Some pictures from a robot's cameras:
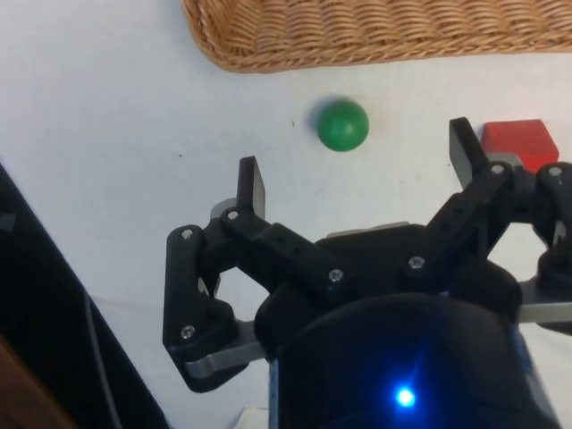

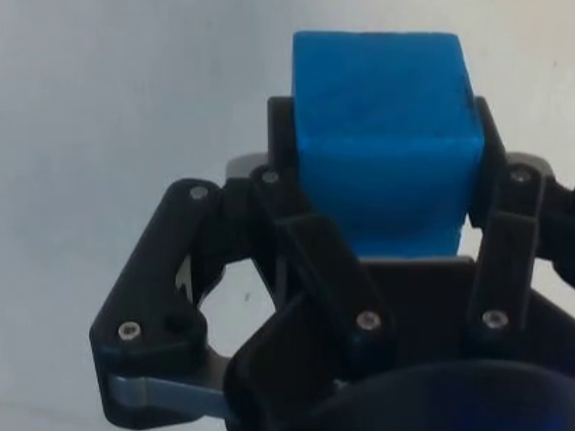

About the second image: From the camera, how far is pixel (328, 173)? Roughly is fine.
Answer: 195 millimeters.
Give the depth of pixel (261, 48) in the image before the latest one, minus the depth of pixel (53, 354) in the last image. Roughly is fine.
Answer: -194 millimeters.
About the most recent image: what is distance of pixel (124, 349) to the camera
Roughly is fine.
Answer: 148 millimeters.
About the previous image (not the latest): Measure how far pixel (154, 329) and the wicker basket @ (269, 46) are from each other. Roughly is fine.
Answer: 460 millimeters.
